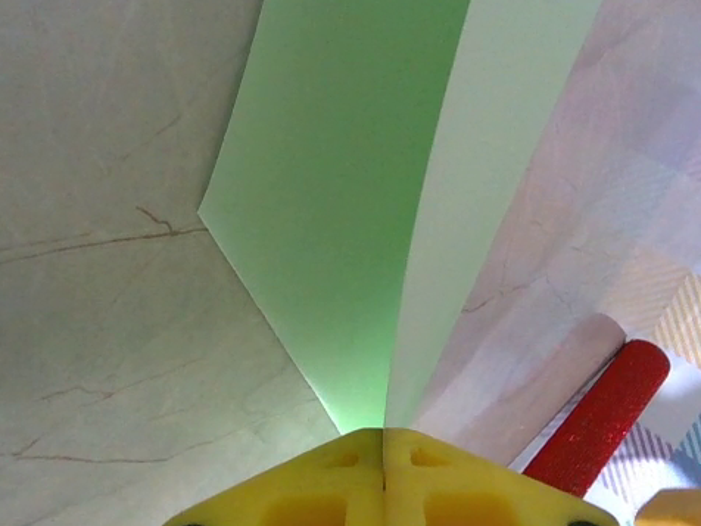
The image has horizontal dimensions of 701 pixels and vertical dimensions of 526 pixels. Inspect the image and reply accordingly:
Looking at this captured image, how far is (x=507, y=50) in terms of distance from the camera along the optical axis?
123mm

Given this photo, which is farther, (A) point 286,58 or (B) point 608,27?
(B) point 608,27

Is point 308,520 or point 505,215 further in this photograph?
point 505,215

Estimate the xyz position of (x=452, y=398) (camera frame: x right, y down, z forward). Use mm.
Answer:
(39, 51, 220)

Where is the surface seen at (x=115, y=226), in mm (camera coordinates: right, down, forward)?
(-31, -5, 78)

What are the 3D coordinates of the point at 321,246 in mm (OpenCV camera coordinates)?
(-4, -2, 79)

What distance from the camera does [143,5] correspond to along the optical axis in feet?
0.214

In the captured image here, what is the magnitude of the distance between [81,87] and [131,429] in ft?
0.200

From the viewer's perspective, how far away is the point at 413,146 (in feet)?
0.225

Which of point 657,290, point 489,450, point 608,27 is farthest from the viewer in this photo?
point 657,290

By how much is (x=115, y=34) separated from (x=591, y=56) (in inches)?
5.14

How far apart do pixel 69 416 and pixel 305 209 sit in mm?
50

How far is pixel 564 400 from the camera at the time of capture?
1.311ft

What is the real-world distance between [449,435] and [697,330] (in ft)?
1.567

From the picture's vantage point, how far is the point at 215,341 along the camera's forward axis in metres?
0.106

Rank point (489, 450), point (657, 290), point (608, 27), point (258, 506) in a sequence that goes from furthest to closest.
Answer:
1. point (657, 290)
2. point (489, 450)
3. point (608, 27)
4. point (258, 506)

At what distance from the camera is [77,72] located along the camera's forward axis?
0.064 m

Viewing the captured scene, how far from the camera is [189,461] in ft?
0.392

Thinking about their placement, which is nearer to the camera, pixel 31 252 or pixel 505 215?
pixel 31 252

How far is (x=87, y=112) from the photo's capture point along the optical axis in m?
0.068

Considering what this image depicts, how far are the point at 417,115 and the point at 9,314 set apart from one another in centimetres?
5.7

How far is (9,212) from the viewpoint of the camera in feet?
0.222
